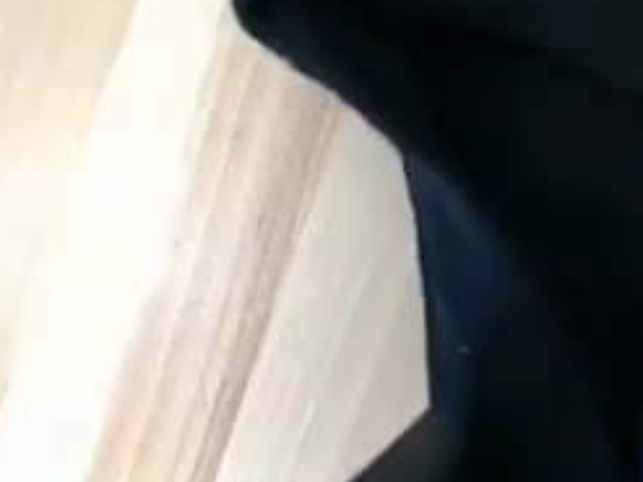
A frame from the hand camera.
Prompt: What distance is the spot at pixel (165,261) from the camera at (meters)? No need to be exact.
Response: 0.15 meters

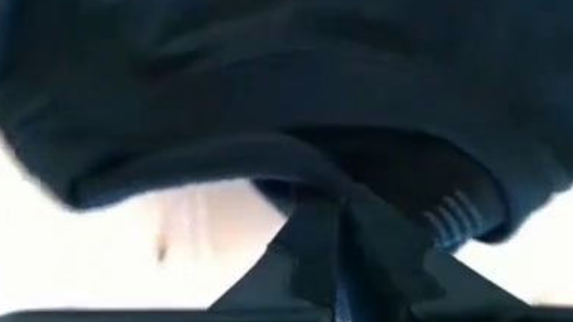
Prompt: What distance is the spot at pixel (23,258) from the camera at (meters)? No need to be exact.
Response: 0.16 meters

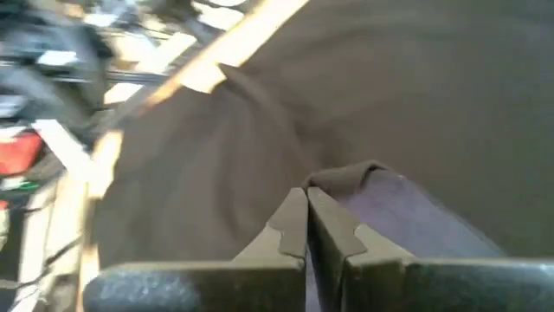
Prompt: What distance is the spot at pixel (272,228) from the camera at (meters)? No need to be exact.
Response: 0.07 meters

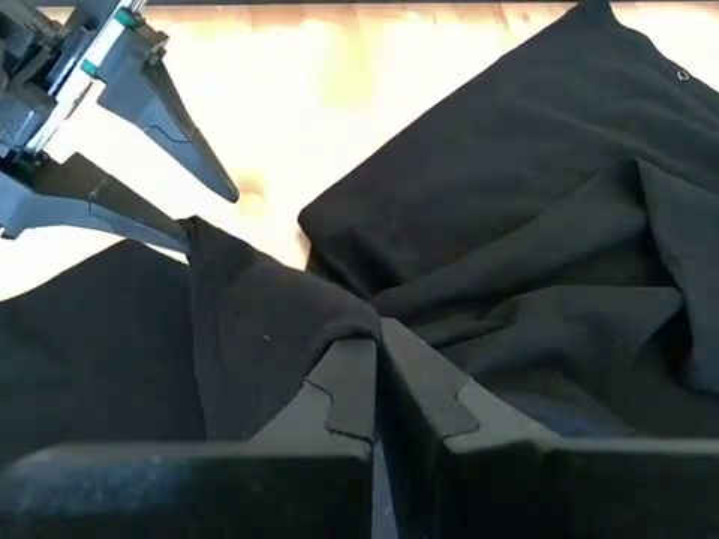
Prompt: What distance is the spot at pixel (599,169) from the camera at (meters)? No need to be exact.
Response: 0.37 meters

